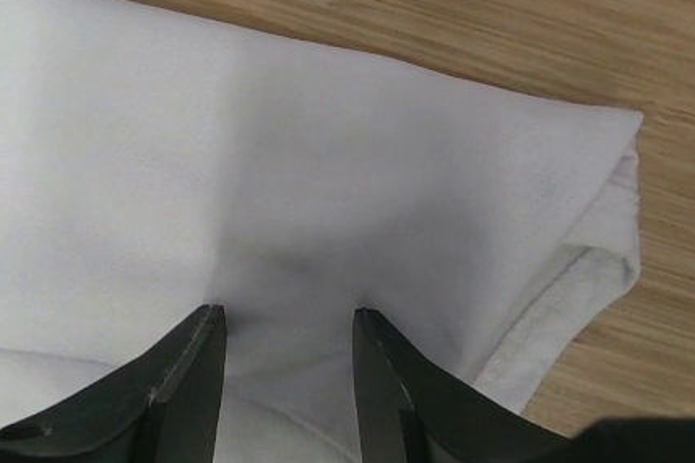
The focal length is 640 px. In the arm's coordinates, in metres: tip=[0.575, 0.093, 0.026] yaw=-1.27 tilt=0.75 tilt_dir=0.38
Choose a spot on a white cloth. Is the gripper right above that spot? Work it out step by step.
White cloth: pixel (28, 168)
Where the gripper would land: (286, 319)
Offset right in the picture ≈ -0.063 m
Offset up in the picture ≈ 0.036 m
Picture right, in the arm's axes = (cos(yaw), sin(yaw)) = (cos(-1.27), sin(-1.27)) = (0.296, -0.955)
Picture up, in the arm's axes = (-sin(yaw), cos(yaw)) = (0.955, 0.296)
Move = offset right × picture right + offset up × picture up = -0.063 × (0.296, -0.955) + 0.036 × (0.955, 0.296) = (0.016, 0.071) m
Target = tip + move = (0.575, 0.093) + (0.016, 0.071) = (0.591, 0.164) m
Distance to move = √(0.016² + 0.071²) = 0.073 m
Lined up (within 0.02 m)? 0.073 ≥ 0.02, so no
